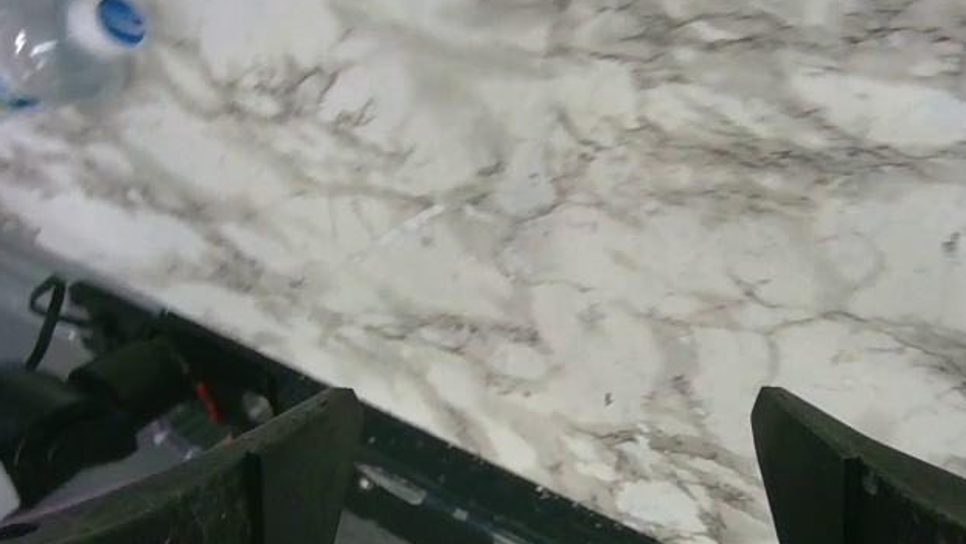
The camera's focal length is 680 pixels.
Question: Looking at the image, how far left or right of the fingertips is the white cap located at (104, 17)?
Answer: The horizontal offset in the image from the tool tip to the white cap located at (104, 17) is 23.7 cm to the left.

Question: In this image, how far are the gripper's fingertips from the blue-capped bottle located at (27, 47)?
Answer: Distance from the fingertips to the blue-capped bottle located at (27, 47): 38.4 cm.

Question: Along the gripper's pointing direction, how far is the fingertip plane from the white cap located at (104, 17)?
Answer: Moving straight along its axis, the tool tip reaches the level of the white cap located at (104, 17) after 26.0 cm.

